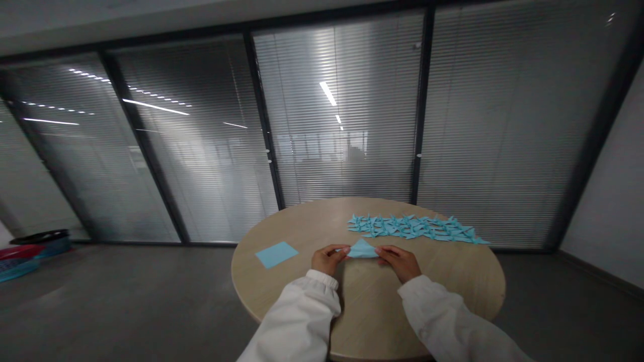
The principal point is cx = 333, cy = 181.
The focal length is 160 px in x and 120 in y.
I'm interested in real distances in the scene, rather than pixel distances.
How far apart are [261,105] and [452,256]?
152.0 cm

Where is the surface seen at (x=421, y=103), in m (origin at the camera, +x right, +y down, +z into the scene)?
(0.575, -0.678, 1.050)

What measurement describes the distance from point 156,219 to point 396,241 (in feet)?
7.601

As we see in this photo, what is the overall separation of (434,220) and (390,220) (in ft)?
0.574

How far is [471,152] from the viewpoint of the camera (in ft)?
3.778

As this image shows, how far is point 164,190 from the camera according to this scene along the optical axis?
61.50 inches

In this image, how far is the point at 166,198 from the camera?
5.206ft

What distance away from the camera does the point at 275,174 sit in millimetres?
1331

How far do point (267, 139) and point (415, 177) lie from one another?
119.2 cm

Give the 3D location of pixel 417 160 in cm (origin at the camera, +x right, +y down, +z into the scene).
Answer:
(61.7, -20.6, 118.3)

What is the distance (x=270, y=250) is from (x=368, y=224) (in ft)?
1.220

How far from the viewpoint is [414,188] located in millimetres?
1262

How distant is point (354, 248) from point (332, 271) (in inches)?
3.44

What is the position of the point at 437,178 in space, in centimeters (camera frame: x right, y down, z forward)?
(77.7, -3.6, 120.5)

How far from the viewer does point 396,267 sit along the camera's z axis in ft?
1.130

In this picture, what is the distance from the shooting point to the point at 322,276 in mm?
319

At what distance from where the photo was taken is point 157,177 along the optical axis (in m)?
1.521

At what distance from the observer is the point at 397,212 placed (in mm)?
764
